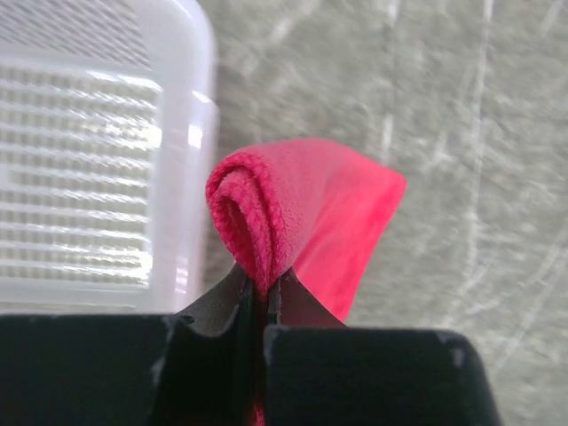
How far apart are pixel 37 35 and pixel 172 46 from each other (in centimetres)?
10.1

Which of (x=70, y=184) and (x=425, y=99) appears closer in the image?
(x=70, y=184)

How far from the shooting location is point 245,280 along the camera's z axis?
0.348ft

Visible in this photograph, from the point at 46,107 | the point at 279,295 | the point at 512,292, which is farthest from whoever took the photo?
the point at 512,292

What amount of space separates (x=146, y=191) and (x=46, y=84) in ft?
0.362

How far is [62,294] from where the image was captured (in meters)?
0.295

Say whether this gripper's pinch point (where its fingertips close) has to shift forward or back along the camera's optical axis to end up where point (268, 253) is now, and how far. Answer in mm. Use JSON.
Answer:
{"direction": "back", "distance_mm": 40}

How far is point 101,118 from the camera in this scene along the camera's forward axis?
0.282m

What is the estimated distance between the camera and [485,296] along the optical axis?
39.6cm

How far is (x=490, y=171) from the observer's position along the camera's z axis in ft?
1.203

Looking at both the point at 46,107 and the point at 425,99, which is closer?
the point at 46,107

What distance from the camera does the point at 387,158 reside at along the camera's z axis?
1.119 feet

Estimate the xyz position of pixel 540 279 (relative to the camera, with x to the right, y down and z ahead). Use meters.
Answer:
(0.305, 0.076, 0.407)

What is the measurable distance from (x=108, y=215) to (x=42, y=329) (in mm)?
292

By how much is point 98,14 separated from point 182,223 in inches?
5.32

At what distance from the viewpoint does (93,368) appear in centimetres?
3.1

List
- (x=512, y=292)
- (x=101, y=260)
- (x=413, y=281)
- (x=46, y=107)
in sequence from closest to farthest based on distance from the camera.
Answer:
1. (x=46, y=107)
2. (x=101, y=260)
3. (x=413, y=281)
4. (x=512, y=292)

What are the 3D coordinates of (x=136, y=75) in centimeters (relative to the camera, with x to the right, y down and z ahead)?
(-11.8, -11.2, 27.7)

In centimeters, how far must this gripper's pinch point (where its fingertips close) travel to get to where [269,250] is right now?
4.0

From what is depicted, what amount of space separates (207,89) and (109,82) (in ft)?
0.416

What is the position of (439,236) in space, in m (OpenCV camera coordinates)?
(0.168, 0.023, 0.369)

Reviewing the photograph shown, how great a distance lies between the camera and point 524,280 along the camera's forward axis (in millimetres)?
403

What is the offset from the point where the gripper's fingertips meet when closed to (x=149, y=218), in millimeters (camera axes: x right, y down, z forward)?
(-110, -15, 153)

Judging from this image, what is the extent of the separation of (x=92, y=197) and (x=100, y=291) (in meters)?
0.083

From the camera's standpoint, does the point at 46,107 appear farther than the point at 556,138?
No

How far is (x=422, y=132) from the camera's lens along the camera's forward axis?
34.3cm

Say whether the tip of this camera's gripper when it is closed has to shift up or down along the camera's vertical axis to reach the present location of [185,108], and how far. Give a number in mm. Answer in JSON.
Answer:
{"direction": "up", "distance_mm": 81}
